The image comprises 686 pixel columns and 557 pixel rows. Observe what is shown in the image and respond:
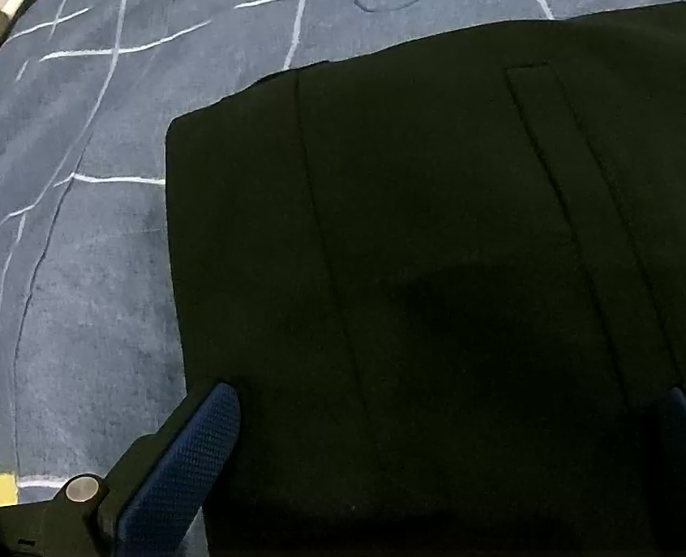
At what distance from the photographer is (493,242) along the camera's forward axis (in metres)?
0.125

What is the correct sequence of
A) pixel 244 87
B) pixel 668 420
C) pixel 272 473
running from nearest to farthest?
pixel 668 420, pixel 272 473, pixel 244 87

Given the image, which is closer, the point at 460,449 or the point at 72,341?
the point at 460,449

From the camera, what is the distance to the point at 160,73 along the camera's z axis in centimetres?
24.2

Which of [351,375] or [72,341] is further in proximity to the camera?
[72,341]

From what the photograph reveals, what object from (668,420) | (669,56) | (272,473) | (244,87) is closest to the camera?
(668,420)

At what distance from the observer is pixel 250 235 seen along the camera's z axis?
138mm

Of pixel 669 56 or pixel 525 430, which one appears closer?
pixel 525 430

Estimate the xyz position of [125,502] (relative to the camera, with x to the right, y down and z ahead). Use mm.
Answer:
(-39, 38, 74)

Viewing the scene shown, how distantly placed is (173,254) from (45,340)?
0.194ft

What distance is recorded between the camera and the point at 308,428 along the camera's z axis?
118mm

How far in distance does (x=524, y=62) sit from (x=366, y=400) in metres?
0.115

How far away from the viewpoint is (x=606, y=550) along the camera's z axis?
0.307 feet

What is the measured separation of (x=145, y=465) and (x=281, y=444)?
40 mm

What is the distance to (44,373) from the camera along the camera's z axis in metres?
0.141

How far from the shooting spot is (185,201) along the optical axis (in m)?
0.147

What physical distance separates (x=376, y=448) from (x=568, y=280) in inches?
2.51

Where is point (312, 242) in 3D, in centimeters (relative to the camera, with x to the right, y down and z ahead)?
(-0.8, -1.0, 13.4)

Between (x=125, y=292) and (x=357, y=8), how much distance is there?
180mm

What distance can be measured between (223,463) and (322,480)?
2.3 centimetres

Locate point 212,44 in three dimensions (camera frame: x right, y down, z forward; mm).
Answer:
(-76, -123, 245)

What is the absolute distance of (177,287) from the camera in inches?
5.49

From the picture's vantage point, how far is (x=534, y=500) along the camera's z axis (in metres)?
0.102
